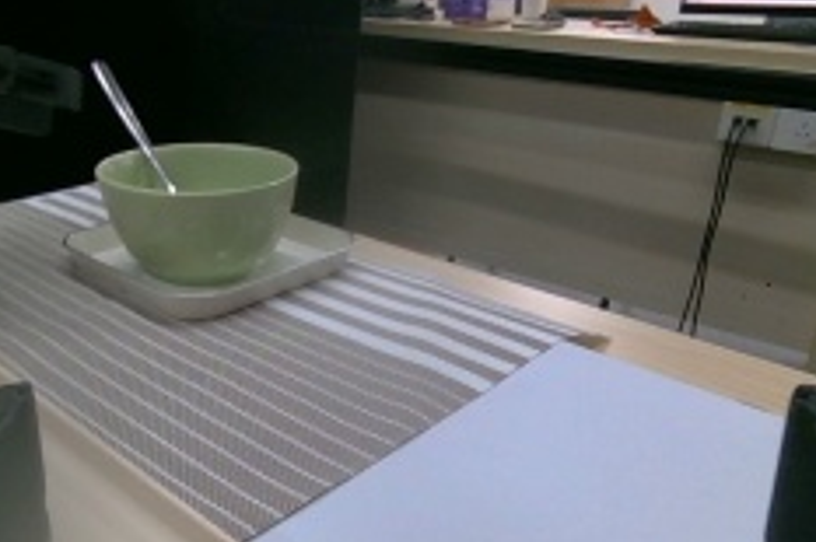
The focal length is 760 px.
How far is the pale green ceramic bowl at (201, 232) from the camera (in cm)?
42.7
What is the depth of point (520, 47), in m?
1.255
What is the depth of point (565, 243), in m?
1.531
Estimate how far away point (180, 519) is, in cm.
25.6
